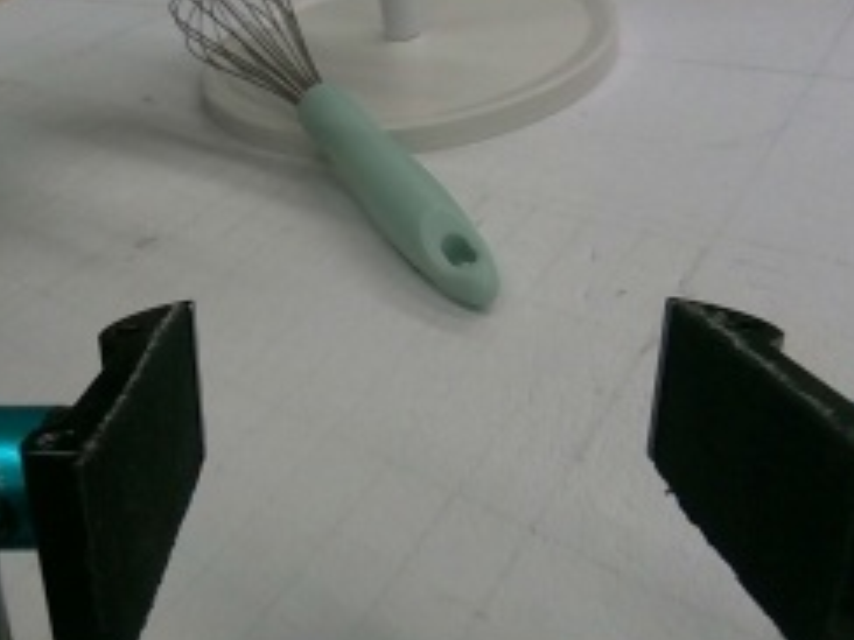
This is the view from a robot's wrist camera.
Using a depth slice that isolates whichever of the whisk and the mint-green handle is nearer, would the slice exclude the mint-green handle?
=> no
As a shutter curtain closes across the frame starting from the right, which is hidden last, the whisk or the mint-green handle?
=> the whisk
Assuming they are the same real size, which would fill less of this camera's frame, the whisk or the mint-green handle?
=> the whisk
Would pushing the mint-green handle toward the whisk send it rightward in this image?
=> no
